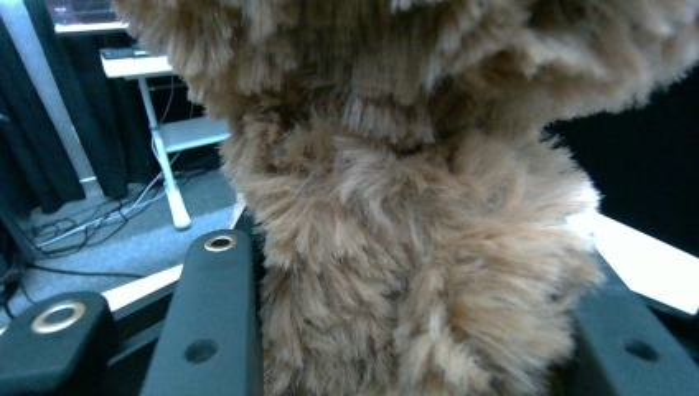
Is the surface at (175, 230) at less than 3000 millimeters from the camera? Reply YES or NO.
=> YES
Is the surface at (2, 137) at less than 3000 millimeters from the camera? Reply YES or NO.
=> YES
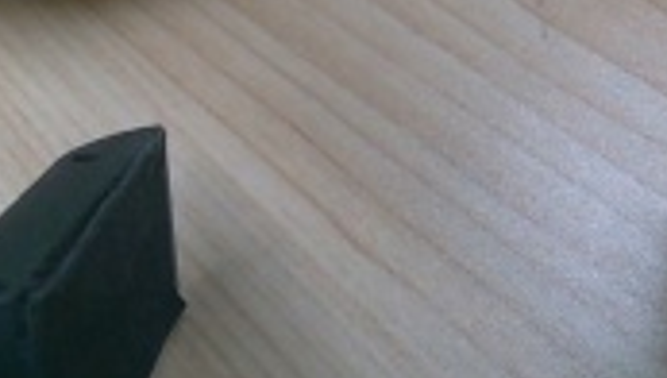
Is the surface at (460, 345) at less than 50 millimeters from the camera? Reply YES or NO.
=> NO
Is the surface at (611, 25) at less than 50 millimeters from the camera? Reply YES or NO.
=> NO
